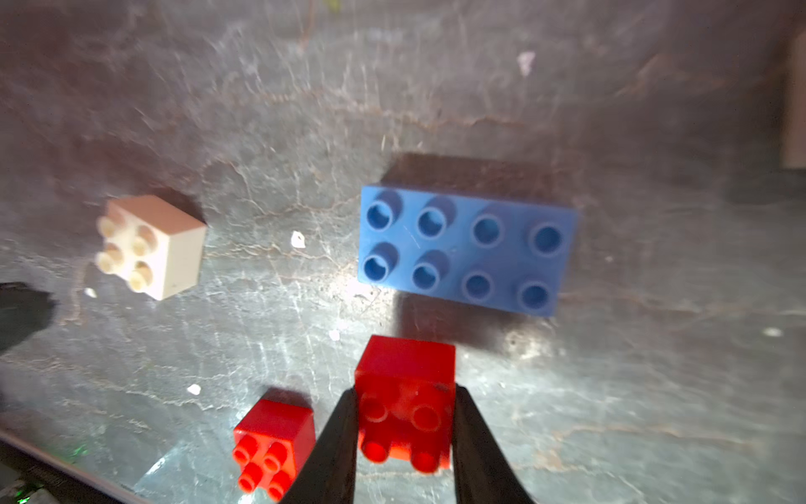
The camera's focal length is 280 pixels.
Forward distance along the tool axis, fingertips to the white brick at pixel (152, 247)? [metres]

0.041m

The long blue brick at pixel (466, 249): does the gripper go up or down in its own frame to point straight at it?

up

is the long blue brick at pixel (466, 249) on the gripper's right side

yes

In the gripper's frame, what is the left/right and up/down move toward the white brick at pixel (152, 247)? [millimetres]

left by 102mm, then up by 36mm

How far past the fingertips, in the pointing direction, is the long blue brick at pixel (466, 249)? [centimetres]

1.4cm

